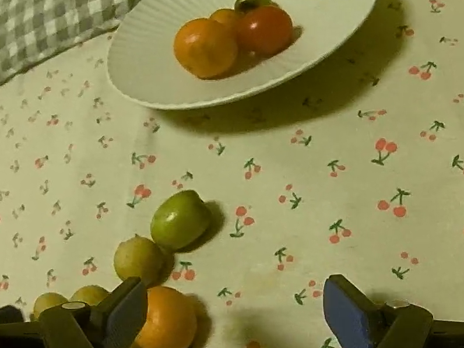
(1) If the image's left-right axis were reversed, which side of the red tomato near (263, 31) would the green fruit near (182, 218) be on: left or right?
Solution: right
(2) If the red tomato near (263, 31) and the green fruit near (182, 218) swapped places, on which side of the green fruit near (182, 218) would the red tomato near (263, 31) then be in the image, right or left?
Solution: left
